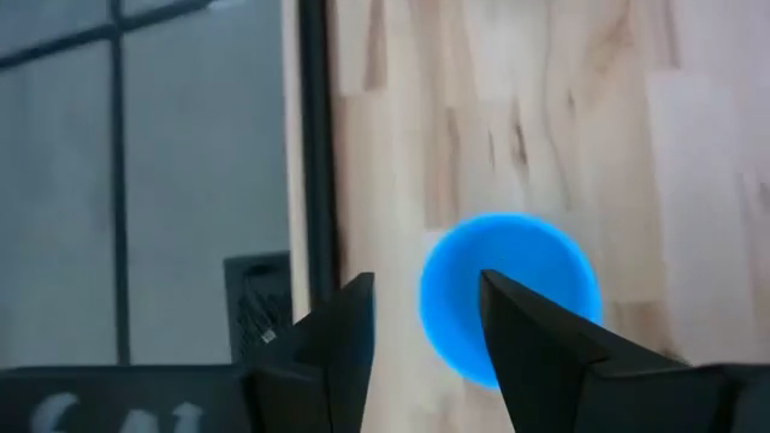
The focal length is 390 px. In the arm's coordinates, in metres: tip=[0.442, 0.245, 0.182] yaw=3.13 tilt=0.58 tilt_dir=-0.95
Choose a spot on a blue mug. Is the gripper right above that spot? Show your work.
Blue mug: pixel (511, 244)
Spot straight below the gripper: (497, 273)
Gap right in the picture ≈ 0.016 m
Gap up in the picture ≈ 0.017 m
Picture right, in the arm's axes = (cos(yaw), sin(yaw)) = (cos(3.13), sin(3.13)) = (-1.000, 0.012)
Picture up, in the arm's axes = (-sin(yaw), cos(yaw)) = (-0.012, -1.000)
Move = gap right × picture right + gap up × picture up = 0.016 × (-1.000, 0.012) + 0.017 × (-0.012, -1.000) = (-0.016, -0.017) m
Target = tip + move = (0.442, 0.245) + (-0.016, -0.017) = (0.426, 0.228) m
Length of the move = √((-0.016)² + (-0.017)²) = 0.023 m
Lined up (within 0.02 m)? 0.023 ≥ 0.02, so no
